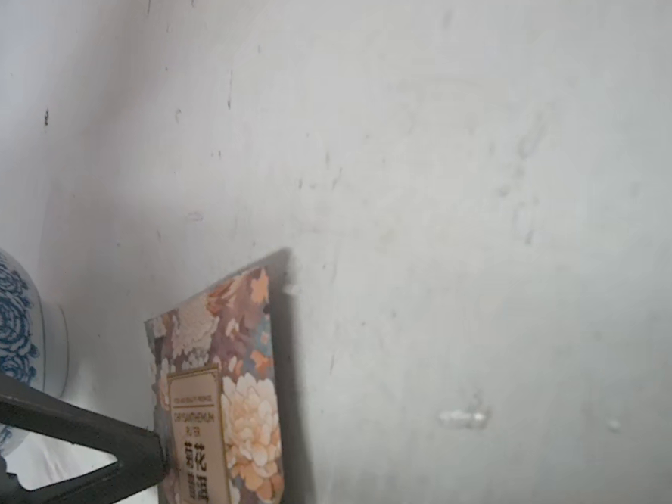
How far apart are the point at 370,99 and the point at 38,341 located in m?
0.180

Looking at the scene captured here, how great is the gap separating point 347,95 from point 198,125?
0.054 metres

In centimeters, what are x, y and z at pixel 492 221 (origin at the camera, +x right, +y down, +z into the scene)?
(2.0, -0.3, 7.8)

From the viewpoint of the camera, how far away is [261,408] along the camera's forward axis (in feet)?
0.359

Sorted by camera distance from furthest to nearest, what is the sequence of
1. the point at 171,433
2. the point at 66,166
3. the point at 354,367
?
1. the point at 66,166
2. the point at 171,433
3. the point at 354,367

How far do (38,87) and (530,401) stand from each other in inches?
11.02

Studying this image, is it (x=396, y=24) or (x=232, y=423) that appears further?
(x=232, y=423)

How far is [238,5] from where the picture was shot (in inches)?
4.94

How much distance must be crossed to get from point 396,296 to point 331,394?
24 mm

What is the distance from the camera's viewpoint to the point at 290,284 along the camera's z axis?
10.9cm

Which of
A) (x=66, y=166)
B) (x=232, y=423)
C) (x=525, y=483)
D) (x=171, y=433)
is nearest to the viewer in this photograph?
(x=525, y=483)

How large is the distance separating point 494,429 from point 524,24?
0.168ft

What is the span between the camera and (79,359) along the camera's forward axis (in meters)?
0.201

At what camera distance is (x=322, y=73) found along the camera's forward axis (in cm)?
10.4

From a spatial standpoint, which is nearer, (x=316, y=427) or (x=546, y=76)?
(x=546, y=76)

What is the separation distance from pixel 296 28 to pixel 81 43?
14.6 centimetres

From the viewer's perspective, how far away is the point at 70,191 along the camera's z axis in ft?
0.707

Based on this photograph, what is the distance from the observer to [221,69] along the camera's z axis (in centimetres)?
12.9

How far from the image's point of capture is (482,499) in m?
0.078

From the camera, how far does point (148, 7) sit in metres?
0.161

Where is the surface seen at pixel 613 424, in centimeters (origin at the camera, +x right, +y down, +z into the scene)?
(3.2, 2.0, 6.7)

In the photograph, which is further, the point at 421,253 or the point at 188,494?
the point at 188,494

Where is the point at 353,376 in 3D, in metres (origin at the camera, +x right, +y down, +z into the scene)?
(0.003, 0.022, 0.095)
